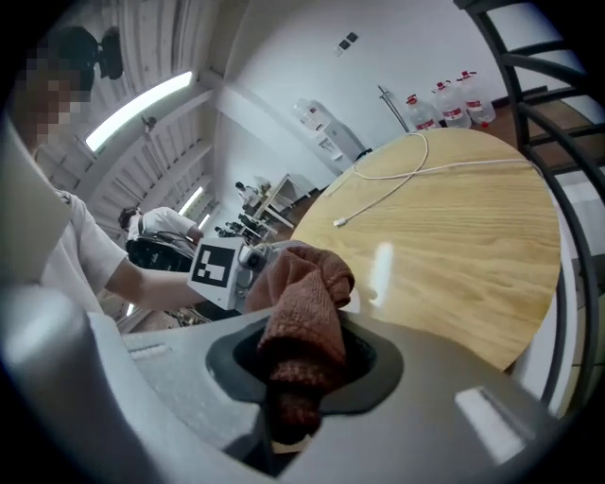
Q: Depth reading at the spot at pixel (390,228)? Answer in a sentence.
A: From the lens, the spot at pixel (390,228) is about 20.9 cm away.
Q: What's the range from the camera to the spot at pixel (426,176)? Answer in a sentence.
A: Looking through the camera, the spot at pixel (426,176) is about 19.4 cm away.
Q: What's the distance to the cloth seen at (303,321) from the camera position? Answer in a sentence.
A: The cloth seen at (303,321) has a depth from the camera of 6.8 cm.
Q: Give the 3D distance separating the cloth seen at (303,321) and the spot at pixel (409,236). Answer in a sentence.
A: The estimated distance from the spot at pixel (409,236) to the cloth seen at (303,321) is 18.6 cm.
